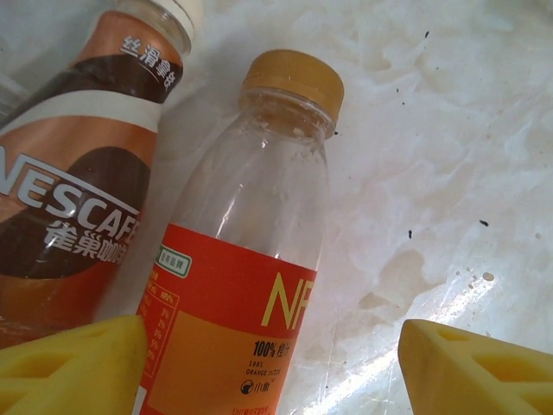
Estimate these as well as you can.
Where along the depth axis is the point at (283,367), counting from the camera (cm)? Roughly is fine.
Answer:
11 cm.
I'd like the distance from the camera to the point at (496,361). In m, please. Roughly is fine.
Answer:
0.07 m.
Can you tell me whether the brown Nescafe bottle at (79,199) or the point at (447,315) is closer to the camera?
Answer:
The brown Nescafe bottle at (79,199).
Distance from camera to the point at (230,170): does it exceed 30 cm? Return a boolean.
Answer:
False
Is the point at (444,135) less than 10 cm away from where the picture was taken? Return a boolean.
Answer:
False
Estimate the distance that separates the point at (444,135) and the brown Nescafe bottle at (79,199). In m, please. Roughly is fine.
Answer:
0.16 m.
